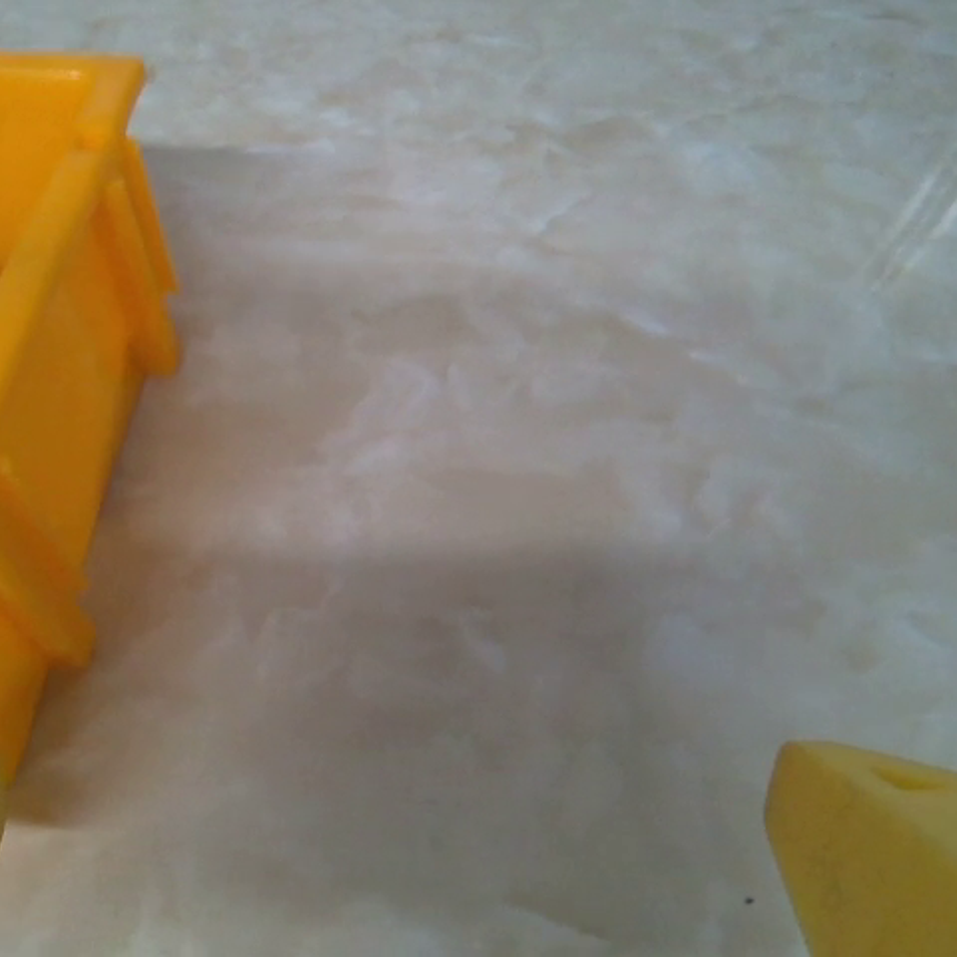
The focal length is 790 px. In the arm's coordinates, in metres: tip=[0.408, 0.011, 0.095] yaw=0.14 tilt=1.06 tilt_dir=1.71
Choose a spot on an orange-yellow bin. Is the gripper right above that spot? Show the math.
Orange-yellow bin: at (44, 459)
Where the gripper would land: (390, 886)
Error right in the picture ≈ -0.071 m
Error up in the picture ≈ 0.073 m
Picture right, in the arm's axes = (cos(yaw), sin(yaw)) = (cos(0.14), sin(0.14)) = (0.990, 0.140)
Picture up, in the arm's axes = (-sin(yaw), cos(yaw)) = (-0.140, 0.990)
Move = error right × picture right + error up × picture up = -0.071 × (0.990, 0.140) + 0.073 × (-0.140, 0.990) = (-0.081, 0.062) m
Goal = tip + move = (0.408, 0.011) + (-0.081, 0.062) = (0.327, 0.073) m
Length of the move = √((-0.081)² + 0.062²) = 0.102 m
Lined up (within 0.02 m)? 0.102 ≥ 0.02, so no
